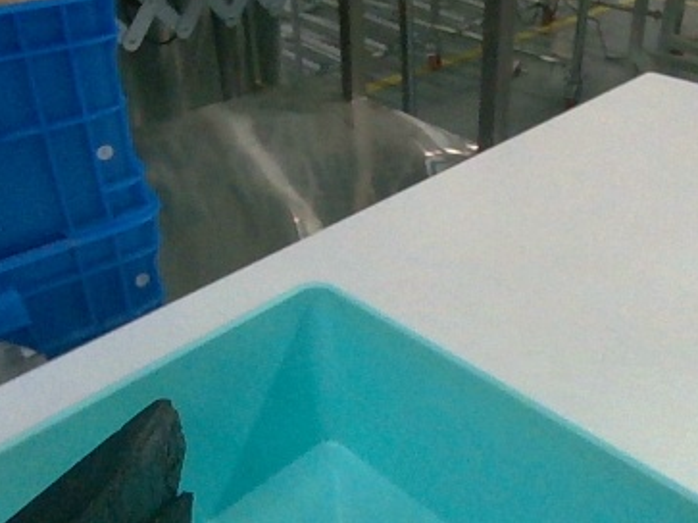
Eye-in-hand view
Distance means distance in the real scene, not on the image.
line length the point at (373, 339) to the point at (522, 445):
3.5 inches
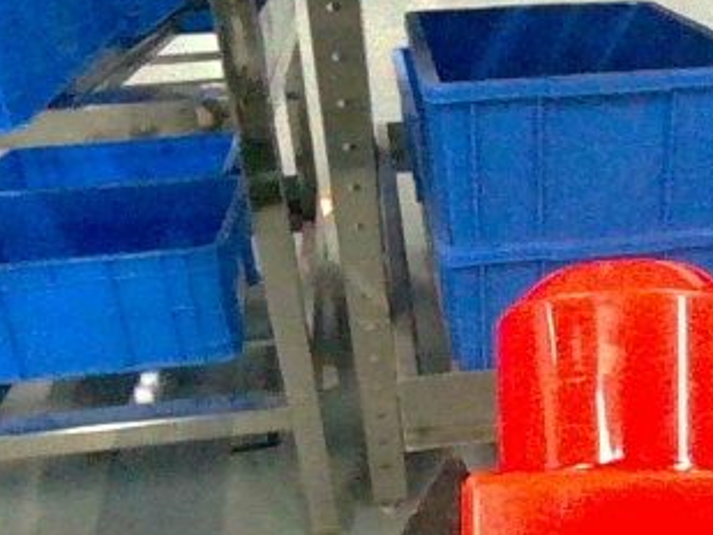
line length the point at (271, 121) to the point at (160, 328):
15.6 inches
